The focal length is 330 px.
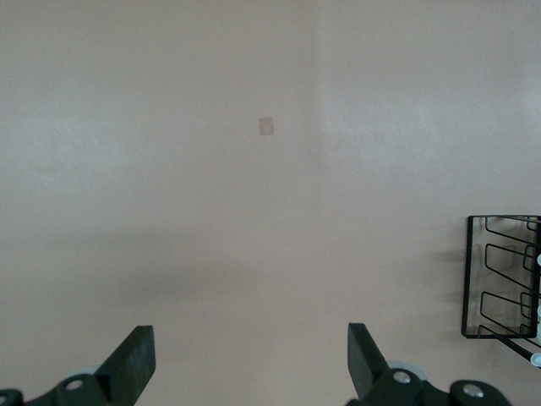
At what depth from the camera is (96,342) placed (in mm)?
598

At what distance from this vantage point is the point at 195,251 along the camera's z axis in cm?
58.3

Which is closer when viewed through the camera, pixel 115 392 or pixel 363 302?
pixel 115 392

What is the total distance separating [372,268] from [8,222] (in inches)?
25.67

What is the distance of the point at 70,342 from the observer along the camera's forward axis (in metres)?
0.597

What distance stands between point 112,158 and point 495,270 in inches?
28.07

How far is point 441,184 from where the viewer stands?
0.575m

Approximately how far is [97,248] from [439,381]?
675 mm

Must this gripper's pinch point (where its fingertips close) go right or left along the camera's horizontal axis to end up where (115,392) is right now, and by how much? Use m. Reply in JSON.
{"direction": "left", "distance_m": 0.045}

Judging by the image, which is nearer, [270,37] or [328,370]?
[270,37]

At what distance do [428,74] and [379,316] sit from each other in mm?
436

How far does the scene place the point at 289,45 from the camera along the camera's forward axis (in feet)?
1.804

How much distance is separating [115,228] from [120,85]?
0.248 metres

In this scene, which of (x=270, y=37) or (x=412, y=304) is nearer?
(x=270, y=37)

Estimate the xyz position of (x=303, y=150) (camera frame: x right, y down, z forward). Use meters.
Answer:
(0.052, -0.098, 0.568)

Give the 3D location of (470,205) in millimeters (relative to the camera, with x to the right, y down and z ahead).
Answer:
(351, -1, 579)

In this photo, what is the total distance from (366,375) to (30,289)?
2.202 ft

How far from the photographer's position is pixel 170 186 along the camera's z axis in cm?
57.2

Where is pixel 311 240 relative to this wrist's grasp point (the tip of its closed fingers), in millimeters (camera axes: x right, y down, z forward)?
(78, -2, 419)

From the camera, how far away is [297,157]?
569 mm

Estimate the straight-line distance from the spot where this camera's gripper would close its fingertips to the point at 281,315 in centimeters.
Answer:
45.3

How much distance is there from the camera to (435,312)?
59.7cm

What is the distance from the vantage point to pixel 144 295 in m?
0.590

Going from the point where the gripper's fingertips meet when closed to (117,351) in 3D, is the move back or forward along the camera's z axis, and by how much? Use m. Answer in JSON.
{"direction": "back", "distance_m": 0.038}

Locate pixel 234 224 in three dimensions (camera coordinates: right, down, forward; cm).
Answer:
(-6.8, 3.2, 57.9)
